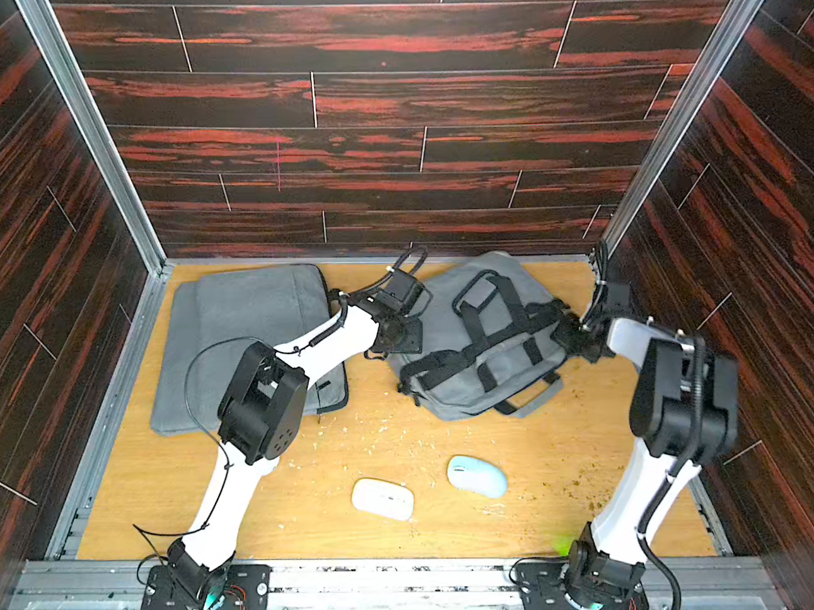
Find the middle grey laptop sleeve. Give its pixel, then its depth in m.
(258, 302), 1.043 m
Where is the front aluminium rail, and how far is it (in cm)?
(316, 602), 74.5 cm
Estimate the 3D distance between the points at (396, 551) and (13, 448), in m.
0.654
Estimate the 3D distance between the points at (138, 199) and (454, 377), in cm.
83.8
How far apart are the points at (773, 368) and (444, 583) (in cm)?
63.1
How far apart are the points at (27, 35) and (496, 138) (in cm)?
87.9
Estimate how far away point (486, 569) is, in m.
0.782
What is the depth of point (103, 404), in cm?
101.1
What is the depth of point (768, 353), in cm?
74.3
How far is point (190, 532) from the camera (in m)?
0.643
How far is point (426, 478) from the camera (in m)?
0.867
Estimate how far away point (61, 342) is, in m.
0.882
